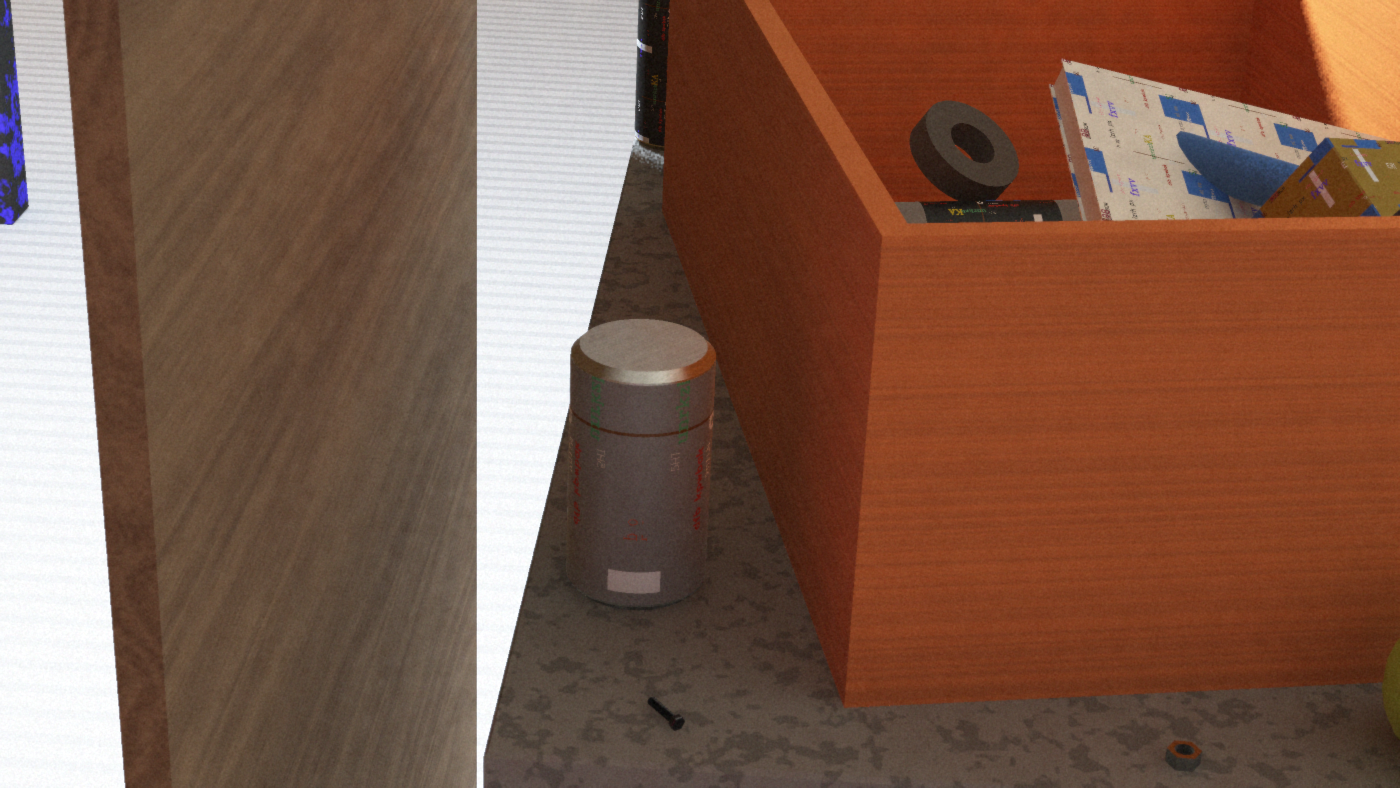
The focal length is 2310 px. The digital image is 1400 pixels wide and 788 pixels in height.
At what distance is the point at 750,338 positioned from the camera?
121.2cm

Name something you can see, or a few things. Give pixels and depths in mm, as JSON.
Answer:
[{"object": "nut", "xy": [1183, 756], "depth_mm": 968}, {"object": "can", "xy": [639, 462], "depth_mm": 1032}]

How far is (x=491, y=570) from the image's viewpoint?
2595mm

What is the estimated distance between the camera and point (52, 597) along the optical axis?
2502 mm

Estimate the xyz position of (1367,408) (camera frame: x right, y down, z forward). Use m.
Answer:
(0.282, 0.006, 0.976)

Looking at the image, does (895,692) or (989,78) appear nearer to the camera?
(895,692)

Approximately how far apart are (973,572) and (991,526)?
0.023 m

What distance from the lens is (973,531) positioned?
974 mm

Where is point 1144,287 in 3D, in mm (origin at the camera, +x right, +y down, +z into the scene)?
(180, -43, 936)

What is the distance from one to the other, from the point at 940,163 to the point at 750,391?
0.861 ft

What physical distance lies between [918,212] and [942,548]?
44.7cm

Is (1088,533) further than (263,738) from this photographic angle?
No

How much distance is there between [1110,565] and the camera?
39.03 inches

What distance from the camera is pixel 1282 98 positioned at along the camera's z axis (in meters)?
1.479

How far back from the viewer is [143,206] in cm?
86.8

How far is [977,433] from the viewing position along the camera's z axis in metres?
0.954

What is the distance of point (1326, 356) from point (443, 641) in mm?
952
